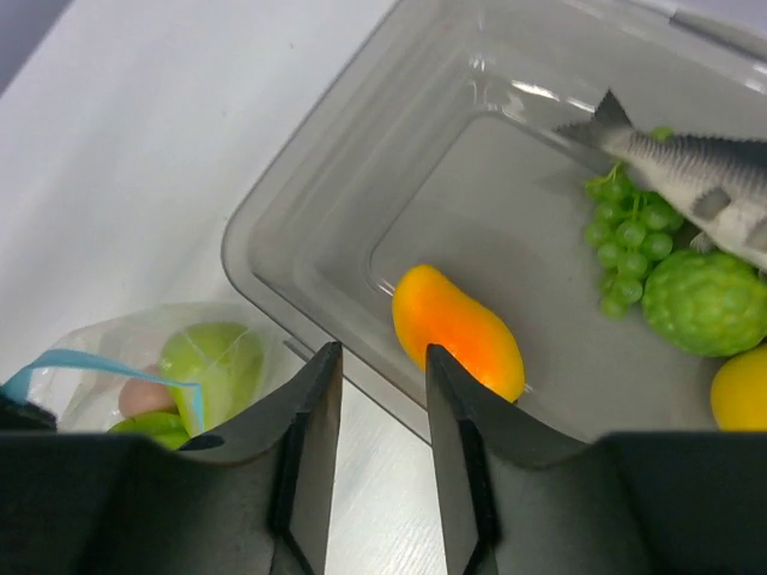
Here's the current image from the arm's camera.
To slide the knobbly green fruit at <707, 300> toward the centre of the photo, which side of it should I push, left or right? Right.
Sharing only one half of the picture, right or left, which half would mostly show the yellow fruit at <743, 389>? Right.
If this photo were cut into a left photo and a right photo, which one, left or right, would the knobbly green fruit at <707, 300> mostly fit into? Right.
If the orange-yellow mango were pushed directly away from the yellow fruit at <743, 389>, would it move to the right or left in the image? Left.
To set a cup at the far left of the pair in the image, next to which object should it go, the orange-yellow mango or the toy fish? The orange-yellow mango.
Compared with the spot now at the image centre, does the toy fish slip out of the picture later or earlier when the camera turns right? Later.
